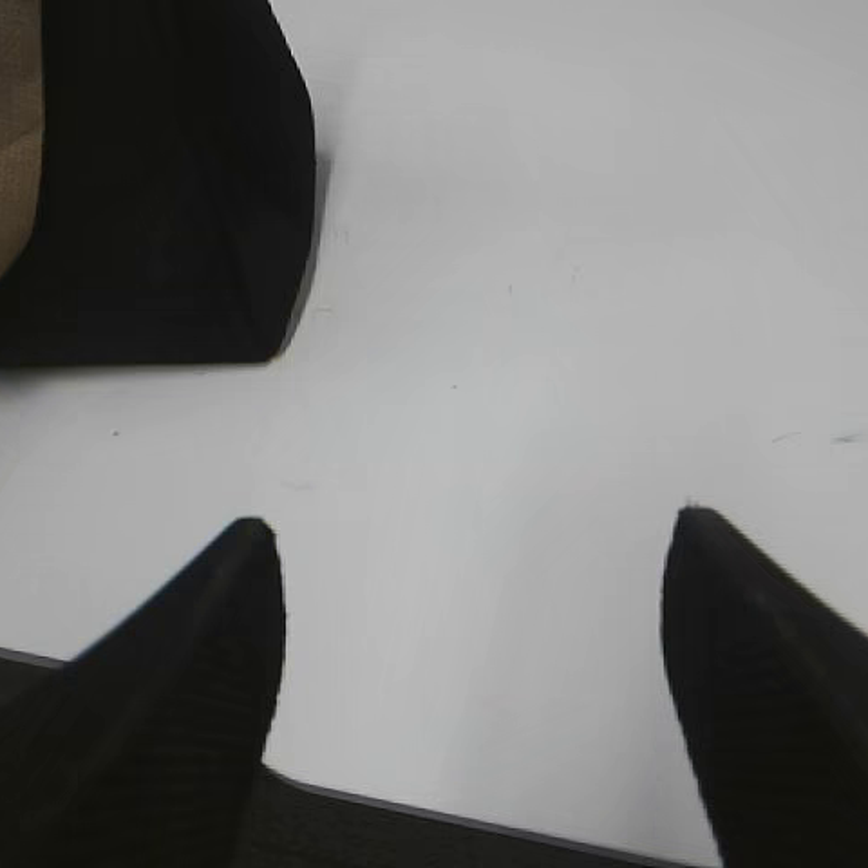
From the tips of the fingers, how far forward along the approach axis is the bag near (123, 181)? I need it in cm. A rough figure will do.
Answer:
approximately 25 cm
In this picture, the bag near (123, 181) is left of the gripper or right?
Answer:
left
